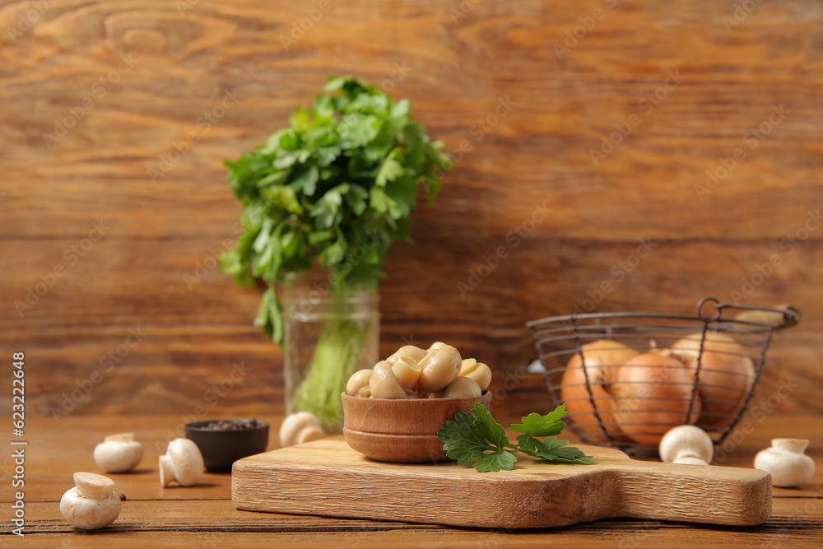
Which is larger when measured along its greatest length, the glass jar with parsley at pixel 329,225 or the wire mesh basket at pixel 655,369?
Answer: The glass jar with parsley
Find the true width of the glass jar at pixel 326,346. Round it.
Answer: 0.09 m
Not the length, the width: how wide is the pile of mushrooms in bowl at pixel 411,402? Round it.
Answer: 0.10 m
